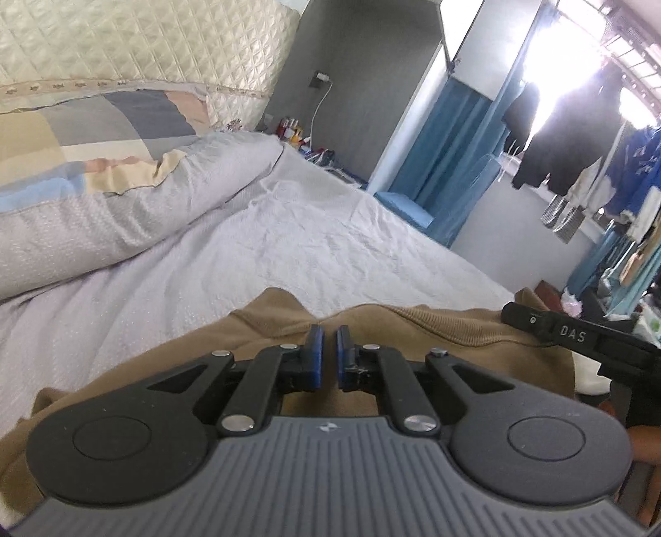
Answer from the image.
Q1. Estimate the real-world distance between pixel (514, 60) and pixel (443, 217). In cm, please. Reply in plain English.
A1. Best guess: 136.6 centimeters.

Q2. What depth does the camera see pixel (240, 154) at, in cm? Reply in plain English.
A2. Roughly 57.7 centimeters from the viewpoint.

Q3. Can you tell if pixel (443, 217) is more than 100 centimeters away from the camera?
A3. yes

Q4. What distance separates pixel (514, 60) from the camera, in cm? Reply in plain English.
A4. About 157.9 centimeters from the camera.

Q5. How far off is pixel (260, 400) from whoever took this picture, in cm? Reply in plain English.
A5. Depth: 6.8 centimeters.

